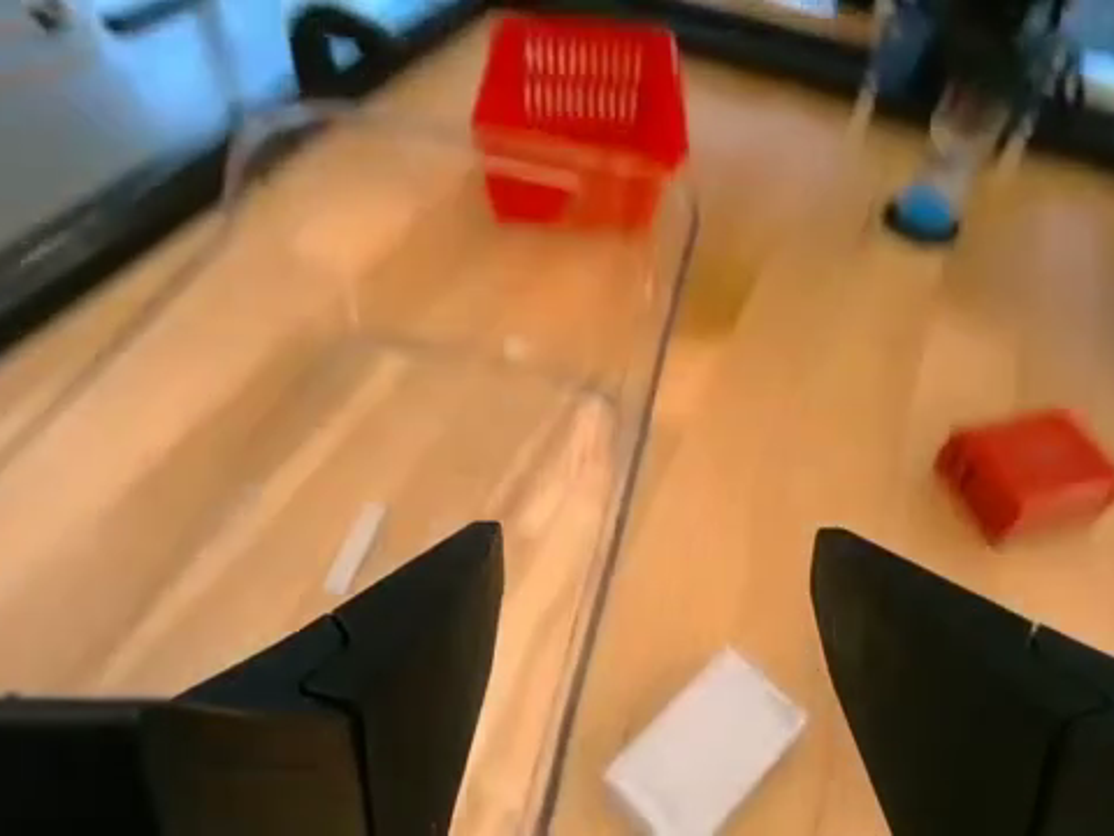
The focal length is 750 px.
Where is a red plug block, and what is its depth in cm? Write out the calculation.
Pixel: (1033, 477)
Edge pixels: (958, 491), (1104, 455)
Size in the image = √((1104 − 958)² + (491 − 455)²) = 150 px
True size ≈ 5.9 cm
Distance from the camera = focal length × true size ÷ size in the image = 750 × 5.9 ÷ 150 = 29.5 cm
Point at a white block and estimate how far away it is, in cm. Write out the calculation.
Pixel: (688, 769)
Edge pixels: (664, 711), (747, 792)
Size in the image = √((747 − 664)² + (792 − 711)²) = 116 px
True size ≈ 3.4 cm
Distance from the camera = focal length × true size ÷ size in the image = 750 × 3.4 ÷ 116 = 22.0 cm
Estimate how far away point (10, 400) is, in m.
0.32
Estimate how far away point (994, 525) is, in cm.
30.6
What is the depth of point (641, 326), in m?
0.38
